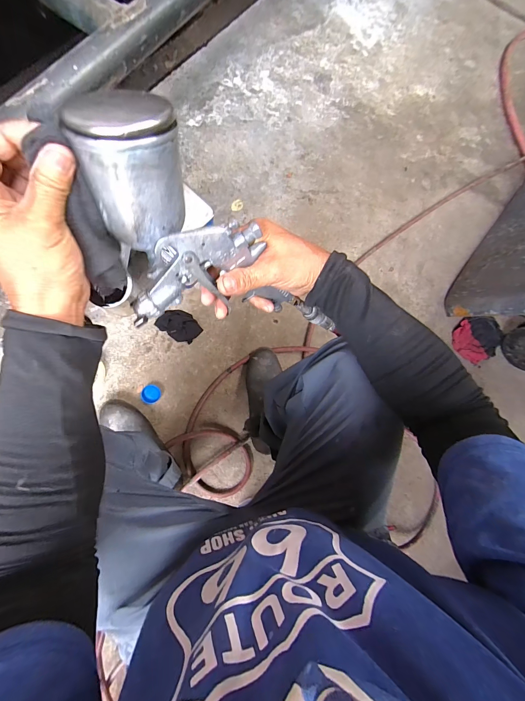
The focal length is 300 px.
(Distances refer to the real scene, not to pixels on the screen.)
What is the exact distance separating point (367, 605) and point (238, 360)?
616mm

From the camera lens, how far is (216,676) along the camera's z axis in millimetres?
167

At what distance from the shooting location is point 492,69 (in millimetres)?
932

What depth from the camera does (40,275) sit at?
215mm

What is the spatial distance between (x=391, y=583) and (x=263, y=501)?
0.250 metres

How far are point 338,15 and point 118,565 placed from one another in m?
1.441

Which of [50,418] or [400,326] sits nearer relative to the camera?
[50,418]

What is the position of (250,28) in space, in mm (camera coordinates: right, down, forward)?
(-34, -943, 869)

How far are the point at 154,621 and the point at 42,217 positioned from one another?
0.317 meters

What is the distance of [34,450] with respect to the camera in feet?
0.748

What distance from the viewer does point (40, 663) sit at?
0.175 metres

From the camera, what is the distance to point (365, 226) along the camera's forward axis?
0.850 m

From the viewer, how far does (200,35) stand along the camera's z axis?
0.947 metres

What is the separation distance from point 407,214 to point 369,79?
437 millimetres

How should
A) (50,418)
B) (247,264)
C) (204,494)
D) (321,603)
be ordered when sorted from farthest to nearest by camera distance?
(204,494) → (247,264) → (50,418) → (321,603)

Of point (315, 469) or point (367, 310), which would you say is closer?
point (367, 310)

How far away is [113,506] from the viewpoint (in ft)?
1.050

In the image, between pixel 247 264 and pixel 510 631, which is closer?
pixel 510 631

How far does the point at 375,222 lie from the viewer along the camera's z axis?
0.855 meters

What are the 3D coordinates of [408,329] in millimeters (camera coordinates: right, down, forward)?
(141, -21, 286)

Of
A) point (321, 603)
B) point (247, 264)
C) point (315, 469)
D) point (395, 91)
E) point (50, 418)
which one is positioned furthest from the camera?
point (395, 91)

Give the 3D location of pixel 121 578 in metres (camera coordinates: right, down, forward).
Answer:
(-0.151, 0.244, 0.317)

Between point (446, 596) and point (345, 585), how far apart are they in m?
0.062
